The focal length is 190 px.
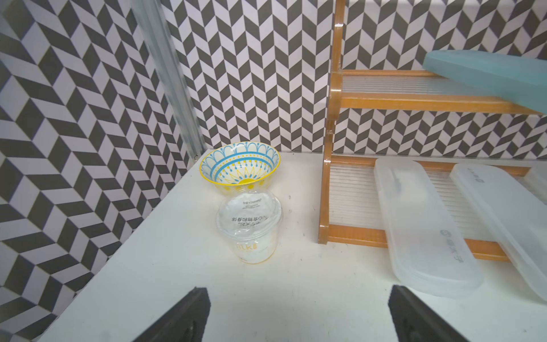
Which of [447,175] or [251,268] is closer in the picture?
[251,268]

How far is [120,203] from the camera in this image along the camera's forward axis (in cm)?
32.3

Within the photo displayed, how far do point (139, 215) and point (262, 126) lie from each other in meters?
0.307

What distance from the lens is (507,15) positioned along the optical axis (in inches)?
12.05

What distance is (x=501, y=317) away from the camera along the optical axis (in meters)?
0.185

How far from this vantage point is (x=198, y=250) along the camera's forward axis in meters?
0.249

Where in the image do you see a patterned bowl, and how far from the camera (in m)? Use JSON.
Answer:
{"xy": [240, 165], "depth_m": 0.384}

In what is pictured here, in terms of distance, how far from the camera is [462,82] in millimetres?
219

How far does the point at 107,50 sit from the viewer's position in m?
0.298

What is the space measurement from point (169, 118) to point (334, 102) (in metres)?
0.388

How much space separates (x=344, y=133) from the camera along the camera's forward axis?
0.458 m

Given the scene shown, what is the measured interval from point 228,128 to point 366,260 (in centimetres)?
41.3

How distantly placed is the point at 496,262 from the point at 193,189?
0.433 metres

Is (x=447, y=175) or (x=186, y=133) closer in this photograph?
(x=447, y=175)

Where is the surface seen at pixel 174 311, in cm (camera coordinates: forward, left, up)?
(7.6, 4.5, -4.8)

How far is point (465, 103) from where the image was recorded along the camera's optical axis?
16.9 centimetres

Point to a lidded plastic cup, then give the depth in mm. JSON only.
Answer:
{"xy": [248, 234], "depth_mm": 196}

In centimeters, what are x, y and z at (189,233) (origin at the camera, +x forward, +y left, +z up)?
(27.1, 13.7, -7.0)

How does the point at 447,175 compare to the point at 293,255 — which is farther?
the point at 447,175
